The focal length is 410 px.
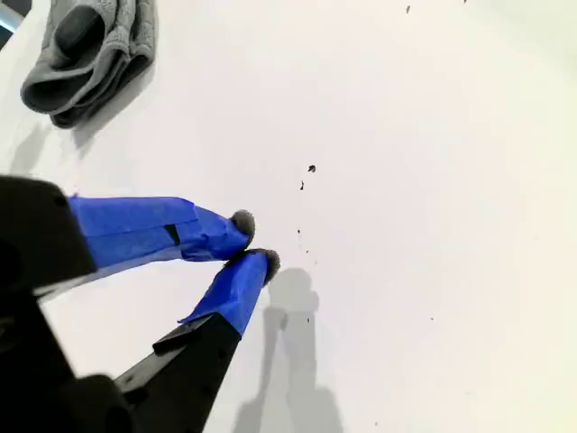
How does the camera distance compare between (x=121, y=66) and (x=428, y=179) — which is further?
(x=121, y=66)

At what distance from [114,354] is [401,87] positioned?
17.4 centimetres

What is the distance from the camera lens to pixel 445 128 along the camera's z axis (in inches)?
5.66

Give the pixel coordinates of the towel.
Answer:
(91, 50)

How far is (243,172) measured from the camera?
0.189m

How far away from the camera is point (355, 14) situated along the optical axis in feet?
0.603

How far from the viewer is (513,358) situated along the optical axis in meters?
0.111

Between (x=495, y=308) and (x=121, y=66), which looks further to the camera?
(x=121, y=66)

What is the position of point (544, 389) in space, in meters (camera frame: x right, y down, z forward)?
(0.065, 0.044, 0.105)

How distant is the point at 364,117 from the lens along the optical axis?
0.164 metres

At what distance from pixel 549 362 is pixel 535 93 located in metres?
0.082

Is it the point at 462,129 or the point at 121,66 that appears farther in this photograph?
the point at 121,66

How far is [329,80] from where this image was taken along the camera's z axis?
0.180 meters

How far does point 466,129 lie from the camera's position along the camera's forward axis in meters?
0.139

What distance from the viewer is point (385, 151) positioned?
15.3cm

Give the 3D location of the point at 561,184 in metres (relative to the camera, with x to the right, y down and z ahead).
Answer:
(0.078, -0.009, 0.119)

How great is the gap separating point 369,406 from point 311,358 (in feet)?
0.081

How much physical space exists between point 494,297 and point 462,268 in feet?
0.039
